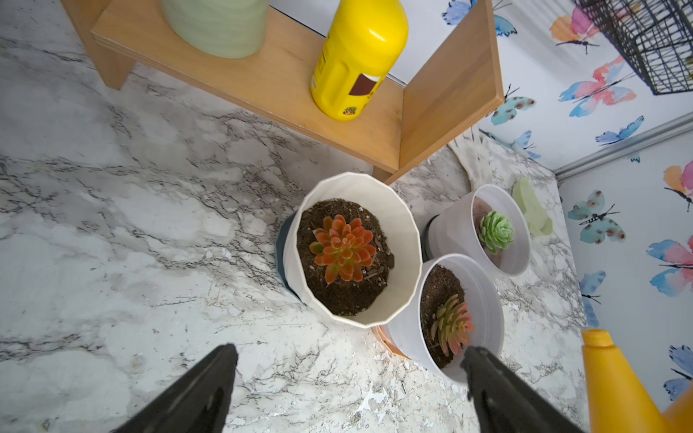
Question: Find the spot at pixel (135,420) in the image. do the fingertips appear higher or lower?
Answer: Higher

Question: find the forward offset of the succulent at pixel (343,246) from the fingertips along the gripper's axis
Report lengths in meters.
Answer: 0.138 meters

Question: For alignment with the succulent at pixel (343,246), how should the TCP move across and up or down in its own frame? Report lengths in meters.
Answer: Left by 0.006 meters; down by 0.040 meters

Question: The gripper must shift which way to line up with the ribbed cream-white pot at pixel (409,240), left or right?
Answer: Right

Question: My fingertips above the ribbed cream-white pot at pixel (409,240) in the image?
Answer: No

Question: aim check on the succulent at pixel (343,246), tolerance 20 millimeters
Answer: No

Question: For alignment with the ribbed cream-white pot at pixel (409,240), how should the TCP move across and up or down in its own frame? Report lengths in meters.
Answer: Right by 0.066 meters; down by 0.052 meters

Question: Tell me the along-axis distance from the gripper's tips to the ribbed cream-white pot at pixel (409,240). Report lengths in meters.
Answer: 0.169 meters

